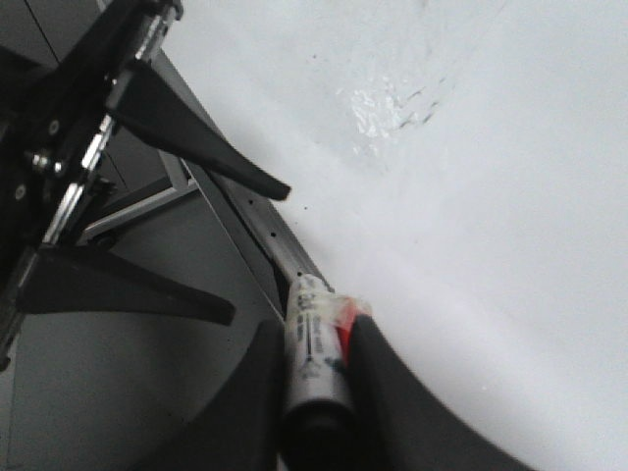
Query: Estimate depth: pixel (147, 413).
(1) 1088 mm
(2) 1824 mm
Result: 1
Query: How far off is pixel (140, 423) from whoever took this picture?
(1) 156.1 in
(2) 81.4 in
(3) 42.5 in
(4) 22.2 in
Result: 3
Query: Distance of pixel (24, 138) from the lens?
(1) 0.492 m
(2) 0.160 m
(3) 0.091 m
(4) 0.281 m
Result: 2
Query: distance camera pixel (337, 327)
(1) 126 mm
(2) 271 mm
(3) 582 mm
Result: 1
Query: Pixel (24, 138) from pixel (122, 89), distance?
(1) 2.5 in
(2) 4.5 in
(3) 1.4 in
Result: 3
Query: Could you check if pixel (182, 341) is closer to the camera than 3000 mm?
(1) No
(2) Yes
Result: 2
